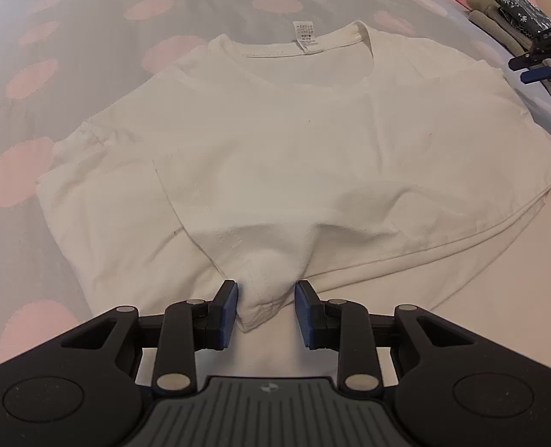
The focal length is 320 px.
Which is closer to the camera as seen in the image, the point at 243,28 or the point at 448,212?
the point at 448,212

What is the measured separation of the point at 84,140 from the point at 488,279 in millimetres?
310

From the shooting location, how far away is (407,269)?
18.7 cm

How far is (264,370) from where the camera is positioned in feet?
0.50

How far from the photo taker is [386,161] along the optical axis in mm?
224

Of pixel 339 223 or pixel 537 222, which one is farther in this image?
pixel 537 222

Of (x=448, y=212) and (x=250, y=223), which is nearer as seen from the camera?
(x=250, y=223)

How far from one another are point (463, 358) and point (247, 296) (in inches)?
4.28

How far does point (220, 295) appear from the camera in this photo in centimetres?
12.9

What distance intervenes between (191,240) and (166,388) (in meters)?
0.12

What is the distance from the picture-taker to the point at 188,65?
0.25 m

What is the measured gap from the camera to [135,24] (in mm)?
319

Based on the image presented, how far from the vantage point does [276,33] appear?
0.32m

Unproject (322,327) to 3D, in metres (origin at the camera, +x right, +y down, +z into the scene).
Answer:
(0.016, 0.035, 0.104)

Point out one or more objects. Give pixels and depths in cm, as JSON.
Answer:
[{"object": "lilac pink-dotted bedspread", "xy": [52, 54], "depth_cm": 28.4}, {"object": "crumpled white cotton T-shirt", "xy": [288, 149], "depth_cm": 20.4}]

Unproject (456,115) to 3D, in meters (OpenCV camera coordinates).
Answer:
(0.184, -0.108, 0.276)

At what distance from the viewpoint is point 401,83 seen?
0.29 metres

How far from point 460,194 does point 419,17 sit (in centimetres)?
39.3
